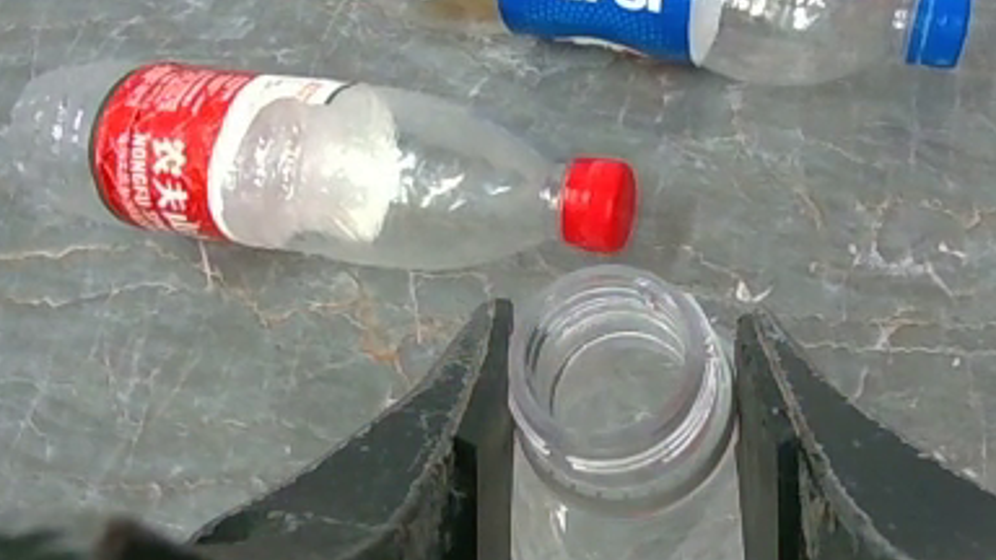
> If tape were laid horizontally from the left edge of the picture, which would it reach using less tape, the blue cap at (x=940, y=29) or the red cap at (x=600, y=185)?
the red cap
> Of the red cap at (x=600, y=185) or the blue cap at (x=940, y=29), which would a left-moving sweep hit last?
the red cap
